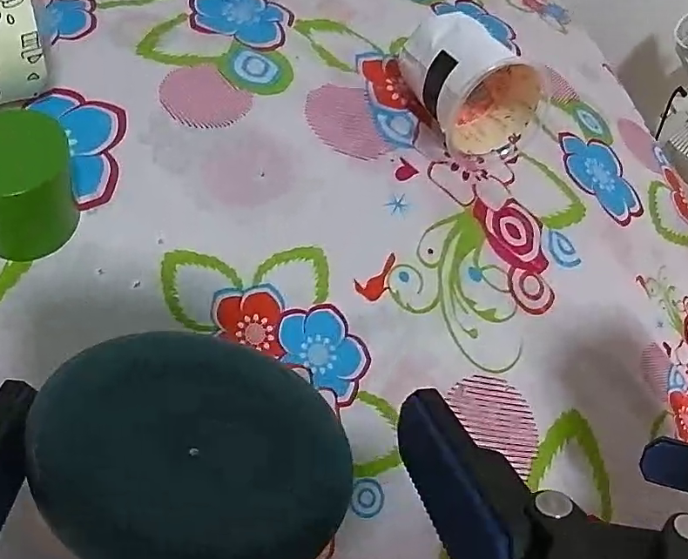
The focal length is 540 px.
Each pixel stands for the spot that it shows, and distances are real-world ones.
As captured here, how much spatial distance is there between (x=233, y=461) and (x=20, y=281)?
0.164 metres

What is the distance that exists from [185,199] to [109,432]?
0.582 feet

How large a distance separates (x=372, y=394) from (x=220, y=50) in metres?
0.231

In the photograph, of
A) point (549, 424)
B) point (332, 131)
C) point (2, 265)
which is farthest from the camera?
point (332, 131)

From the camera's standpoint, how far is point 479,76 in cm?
26.7

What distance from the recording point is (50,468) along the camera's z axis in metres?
0.080

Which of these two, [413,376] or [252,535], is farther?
[413,376]

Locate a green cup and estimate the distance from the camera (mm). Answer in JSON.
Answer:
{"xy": [13, 184], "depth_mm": 173}

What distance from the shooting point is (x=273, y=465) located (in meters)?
0.093

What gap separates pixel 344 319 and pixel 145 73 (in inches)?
7.30

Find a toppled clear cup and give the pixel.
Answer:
(468, 90)

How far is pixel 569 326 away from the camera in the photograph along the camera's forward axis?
0.281 metres

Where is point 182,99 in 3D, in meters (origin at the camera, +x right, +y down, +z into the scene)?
(-0.088, -0.102, 0.280)

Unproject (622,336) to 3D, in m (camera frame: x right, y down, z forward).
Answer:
(0.170, 0.035, 0.291)

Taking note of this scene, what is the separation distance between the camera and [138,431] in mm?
87

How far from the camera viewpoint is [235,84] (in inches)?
11.74

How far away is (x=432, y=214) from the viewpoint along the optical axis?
291 mm

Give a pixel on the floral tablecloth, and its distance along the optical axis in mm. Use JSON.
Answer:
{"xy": [263, 178], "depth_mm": 267}

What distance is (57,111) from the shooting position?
0.251m

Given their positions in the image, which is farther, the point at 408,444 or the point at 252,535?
the point at 408,444
